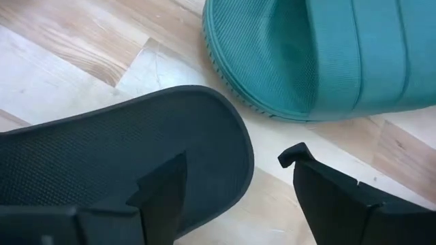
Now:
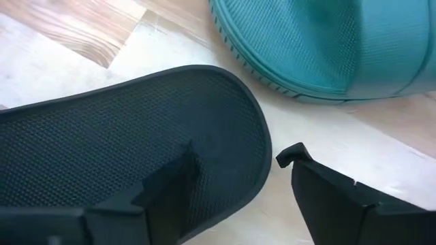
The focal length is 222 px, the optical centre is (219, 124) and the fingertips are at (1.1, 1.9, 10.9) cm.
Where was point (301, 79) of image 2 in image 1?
[274, 104]
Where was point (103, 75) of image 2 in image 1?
[111, 93]
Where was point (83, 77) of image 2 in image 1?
[92, 94]
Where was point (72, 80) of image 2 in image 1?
[82, 96]
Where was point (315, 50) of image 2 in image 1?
[286, 81]
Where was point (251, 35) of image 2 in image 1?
[238, 68]
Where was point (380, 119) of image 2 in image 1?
[332, 134]
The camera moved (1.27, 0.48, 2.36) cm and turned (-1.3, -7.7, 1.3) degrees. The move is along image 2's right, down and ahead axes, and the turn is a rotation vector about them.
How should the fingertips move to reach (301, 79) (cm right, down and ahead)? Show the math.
Same point in image 1: (274, 104)
Lens distortion: small
With the camera's turn undone = (274, 104) rotated by (1.3, 7.7, -1.3) degrees = (307, 96)
Disparity in y = 96 − 79 = 17 px
Pixels from centre = 96 − 124 = -28 px
Depth = (focal length × move down − pixels from centre × move ahead) / disparity = (222 × 0.48 − (-28) × 2.36) / 17 = (106.56 − (-66.08)) / 17 = 172.64 / 17 = 10.2 cm
Right of the camera = (x − centre x) × depth / focal length = (301 − 219) × 10.2 / 222 = 3.8 cm
Down from the camera = (y − centre y) × depth / focal length = (79 − 124) × 10.2 / 222 = -2.1 cm
Offset = (right, down, depth) − fingertips = (3.8, -2.1, 10.2) − (1.1, 1.9, 10.9) = (2.7, -4.0, -0.7) cm
Between the fingers? no
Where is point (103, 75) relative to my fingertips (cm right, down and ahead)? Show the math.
Same point in image 1: (111, 93)
Lens distortion: small
With the camera's turn undone = (111, 93) rotated by (1.3, 7.7, -1.3) degrees = (145, 92)
Disparity in x = 145 − 103 = 42 px
Pixels from centre = 145 − 219 = -74 px
Depth = (focal length × move right − pixels from centre × move ahead) / disparity = (222 × 1.27 − (-74) × 2.36) / 42 = (281.94 − (-174.64)) / 42 = 456.58 / 42 = 10.9 cm
Right of the camera = (x − centre x) × depth / focal length = (103 − 219) × 10.9 / 222 = -5.7 cm
Down from the camera = (y − centre y) × depth / focal length = (75 − 124) × 10.9 / 222 = -2.4 cm
Offset = (right, down, depth) − fingertips = (-5.7, -2.4, 10.9) − (1.1, 1.9, 10.9) = (-6.8, -4.3, 0.0) cm
Between the fingers? no
